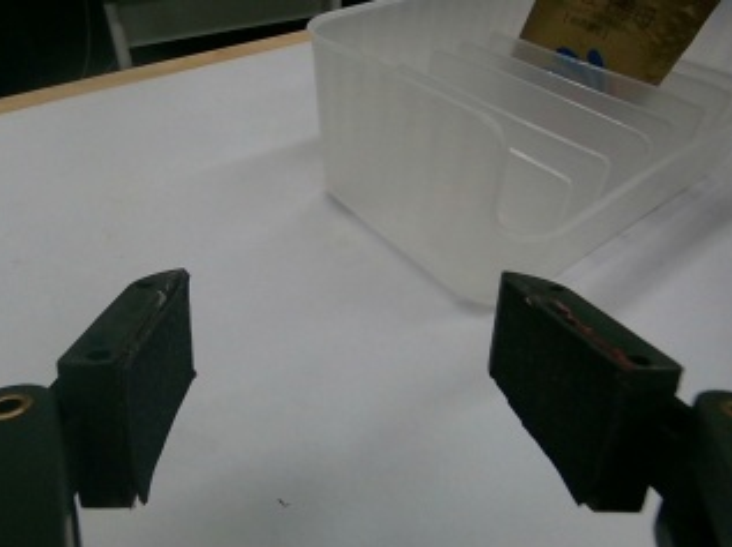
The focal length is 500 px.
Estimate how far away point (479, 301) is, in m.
0.226
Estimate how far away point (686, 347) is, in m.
0.211
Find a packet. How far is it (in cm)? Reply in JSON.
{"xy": [613, 35], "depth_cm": 28.5}
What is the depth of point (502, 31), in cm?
31.5
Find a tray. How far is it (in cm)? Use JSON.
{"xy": [453, 174], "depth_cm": 19.6}
